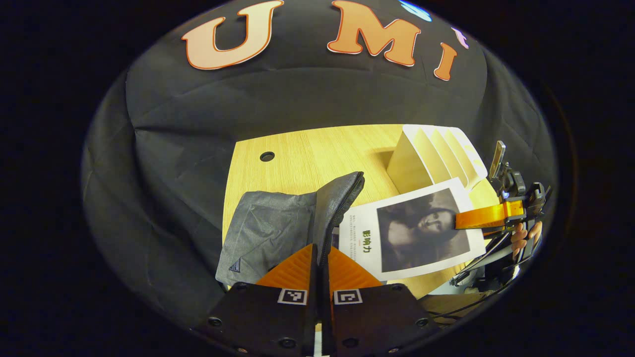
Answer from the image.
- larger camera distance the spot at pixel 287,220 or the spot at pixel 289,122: spot at pixel 289,122
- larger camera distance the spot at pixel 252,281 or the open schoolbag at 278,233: open schoolbag at 278,233
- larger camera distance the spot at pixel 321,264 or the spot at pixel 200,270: spot at pixel 200,270
